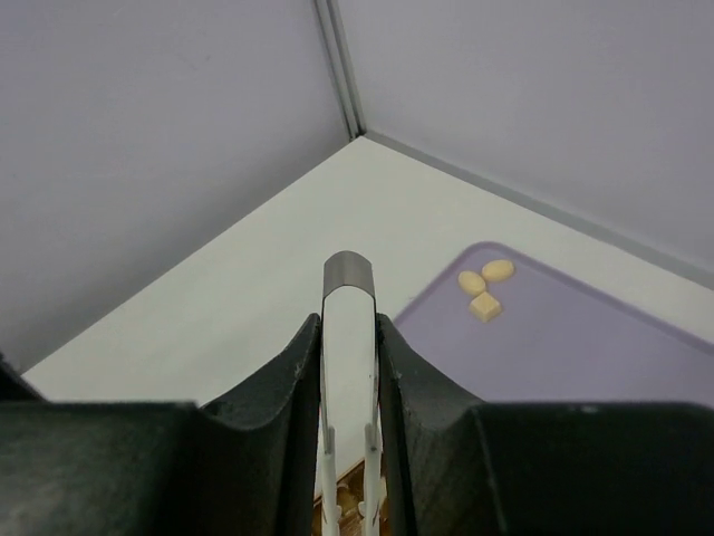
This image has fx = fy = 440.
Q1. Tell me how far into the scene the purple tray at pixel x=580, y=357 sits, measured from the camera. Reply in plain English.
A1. The z-distance from the camera to the purple tray at pixel x=580, y=357 is 42.9 cm.

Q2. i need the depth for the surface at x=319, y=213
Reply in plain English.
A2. The distance from the camera to the surface at x=319, y=213 is 67.1 cm.

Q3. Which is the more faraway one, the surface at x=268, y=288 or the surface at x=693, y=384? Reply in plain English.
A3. From the camera's viewpoint, the farther of the surface at x=268, y=288 and the surface at x=693, y=384 is the surface at x=268, y=288.

